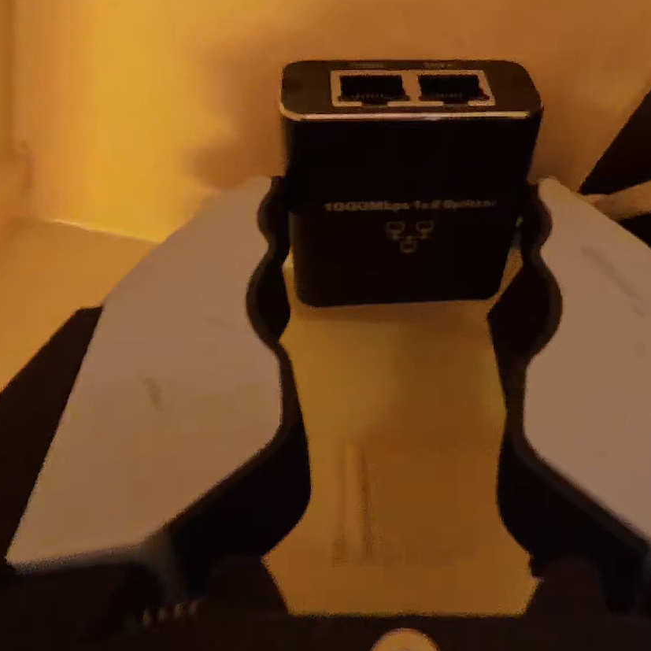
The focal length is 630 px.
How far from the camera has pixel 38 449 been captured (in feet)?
0.257

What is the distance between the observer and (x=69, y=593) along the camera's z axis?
0.216ft

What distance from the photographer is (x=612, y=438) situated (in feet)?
0.232

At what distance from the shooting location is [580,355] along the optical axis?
8.0 centimetres

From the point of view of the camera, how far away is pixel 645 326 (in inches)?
3.26

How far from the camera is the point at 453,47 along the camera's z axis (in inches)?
5.16

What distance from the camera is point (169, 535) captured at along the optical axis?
0.224 feet
